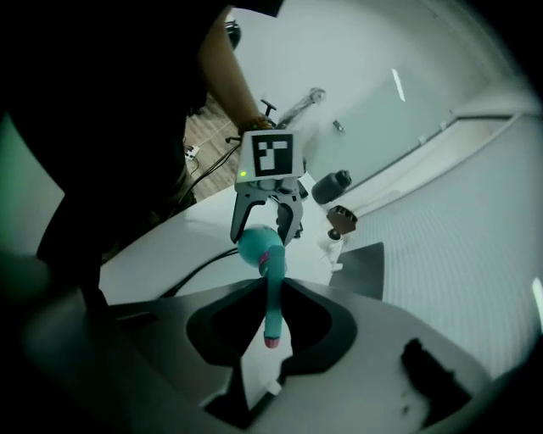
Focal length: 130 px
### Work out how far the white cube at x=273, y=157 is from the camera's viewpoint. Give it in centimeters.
Around 16.2 cm.

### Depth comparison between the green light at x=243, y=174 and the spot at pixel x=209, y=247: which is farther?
The spot at pixel x=209, y=247 is more distant.

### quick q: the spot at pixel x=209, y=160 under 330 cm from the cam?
Yep.

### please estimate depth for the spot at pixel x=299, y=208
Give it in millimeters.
Its depth is about 240 mm.

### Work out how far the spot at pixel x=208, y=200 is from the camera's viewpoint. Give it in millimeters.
415 mm or so.

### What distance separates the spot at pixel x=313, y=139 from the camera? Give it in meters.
It's roughly 1.659 m from the lens.

